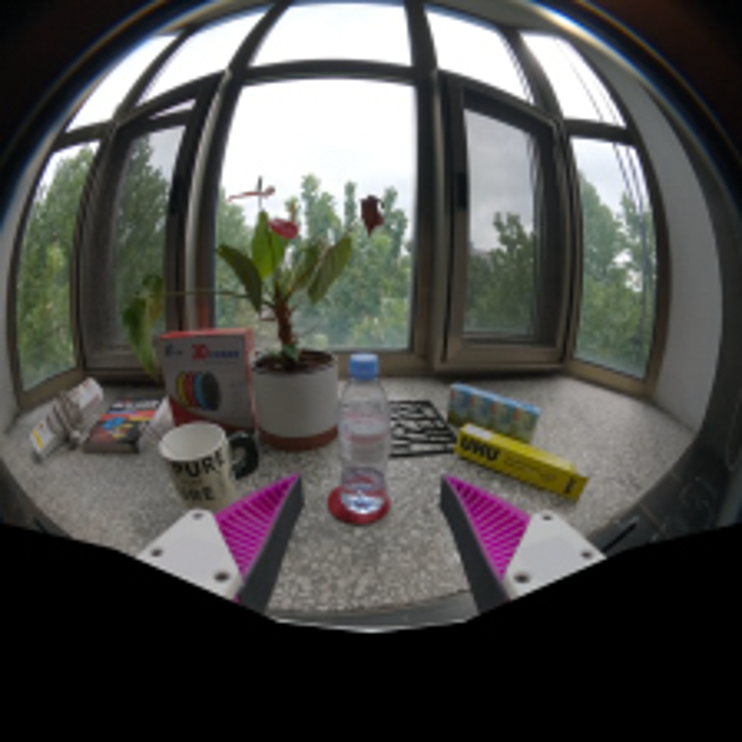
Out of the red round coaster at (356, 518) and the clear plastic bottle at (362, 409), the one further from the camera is the red round coaster.
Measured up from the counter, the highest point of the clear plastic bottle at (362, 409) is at 8.5 inches.
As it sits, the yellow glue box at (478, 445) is 2.1 inches tall.
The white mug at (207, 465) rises 5.1 inches from the counter.
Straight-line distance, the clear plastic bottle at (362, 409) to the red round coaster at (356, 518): 6.6 inches.
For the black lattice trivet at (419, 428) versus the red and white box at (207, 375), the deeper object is the black lattice trivet.
